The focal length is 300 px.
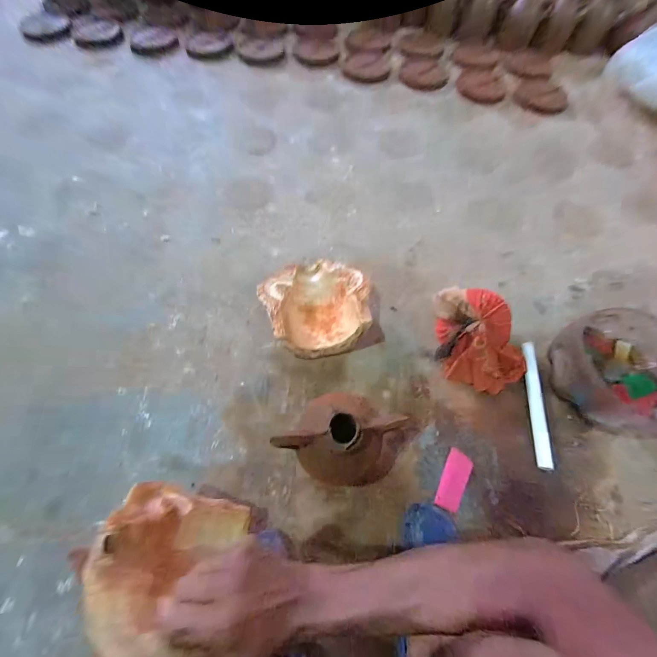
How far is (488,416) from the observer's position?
2.005 ft

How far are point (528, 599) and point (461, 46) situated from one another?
1853 millimetres

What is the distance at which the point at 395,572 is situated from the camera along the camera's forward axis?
11.59 inches

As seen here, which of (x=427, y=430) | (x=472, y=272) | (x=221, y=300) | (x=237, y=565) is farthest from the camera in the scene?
(x=472, y=272)

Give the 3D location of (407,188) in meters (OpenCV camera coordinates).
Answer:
(0.245, -0.433, 0.916)

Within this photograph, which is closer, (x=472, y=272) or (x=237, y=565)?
(x=237, y=565)

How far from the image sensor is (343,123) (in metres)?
1.023

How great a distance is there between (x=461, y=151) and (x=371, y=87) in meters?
0.428

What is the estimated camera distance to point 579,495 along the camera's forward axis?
560 millimetres

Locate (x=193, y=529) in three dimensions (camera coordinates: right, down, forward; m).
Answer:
(-0.197, 0.294, 0.433)

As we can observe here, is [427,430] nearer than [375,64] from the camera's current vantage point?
Yes

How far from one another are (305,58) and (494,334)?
52.81 inches

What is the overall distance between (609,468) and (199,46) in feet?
6.264

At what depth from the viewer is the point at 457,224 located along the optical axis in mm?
858

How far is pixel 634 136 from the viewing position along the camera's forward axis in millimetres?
1121

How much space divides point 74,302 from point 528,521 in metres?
1.083

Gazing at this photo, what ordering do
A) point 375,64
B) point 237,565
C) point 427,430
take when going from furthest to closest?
point 375,64
point 427,430
point 237,565

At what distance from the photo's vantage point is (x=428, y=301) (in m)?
0.736

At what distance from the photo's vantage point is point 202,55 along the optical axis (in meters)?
1.194

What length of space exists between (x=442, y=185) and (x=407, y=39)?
2.963 feet

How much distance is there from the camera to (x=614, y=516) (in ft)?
1.782

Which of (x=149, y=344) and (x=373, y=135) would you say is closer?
(x=149, y=344)

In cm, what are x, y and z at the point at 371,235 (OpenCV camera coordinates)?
(12.0, -25.8, 82.2)
